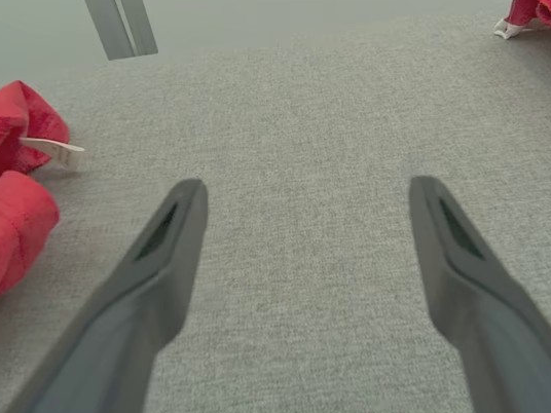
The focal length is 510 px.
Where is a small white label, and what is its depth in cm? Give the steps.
Position in the image: (59, 150)
Opposite edges: (23, 137), (75, 158)
Size in the image = √((75 − 23)² + (158 − 137)²) = 56 px
Actual size ≈ 3.0 cm
Distance = focal length × actual size / size in the image = 510 × 3.0 / 56 = 27.3 cm
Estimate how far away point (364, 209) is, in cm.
23.7
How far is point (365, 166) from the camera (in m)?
0.261
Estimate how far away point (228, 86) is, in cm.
35.4
